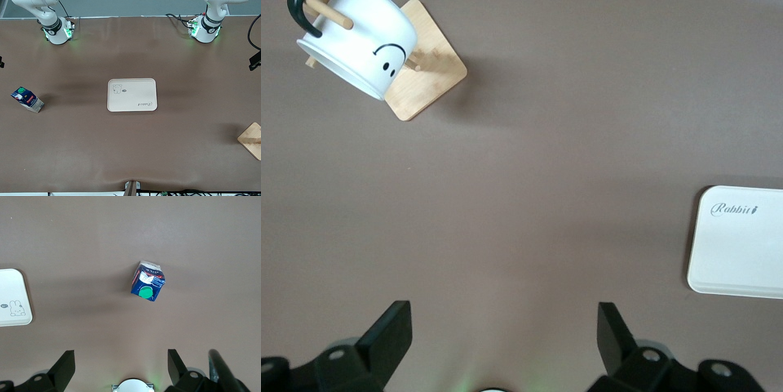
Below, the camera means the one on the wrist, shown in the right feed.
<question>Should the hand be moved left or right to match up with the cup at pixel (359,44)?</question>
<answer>Left.</answer>
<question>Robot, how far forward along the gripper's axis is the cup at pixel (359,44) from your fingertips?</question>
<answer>16.7 centimeters.</answer>
